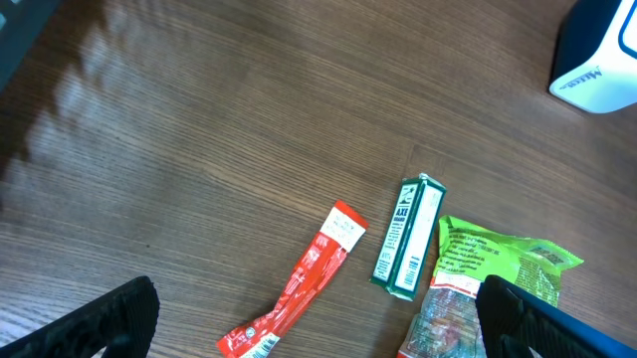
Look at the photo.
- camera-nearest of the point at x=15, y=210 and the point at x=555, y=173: The point at x=15, y=210.
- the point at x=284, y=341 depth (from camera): 253 millimeters.
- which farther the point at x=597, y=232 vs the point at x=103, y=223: The point at x=597, y=232.
